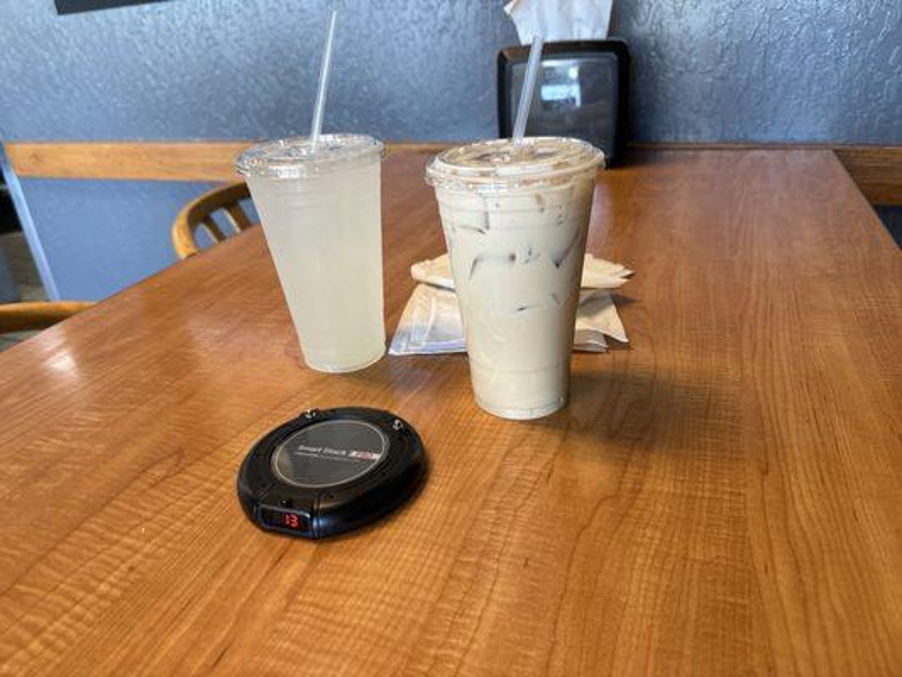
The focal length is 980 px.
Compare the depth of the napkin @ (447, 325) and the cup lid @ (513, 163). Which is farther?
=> My answer is the napkin.
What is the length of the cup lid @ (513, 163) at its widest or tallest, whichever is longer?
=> Estimated 0.101 metres.
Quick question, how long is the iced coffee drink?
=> Somewhere around 0.160 metres.
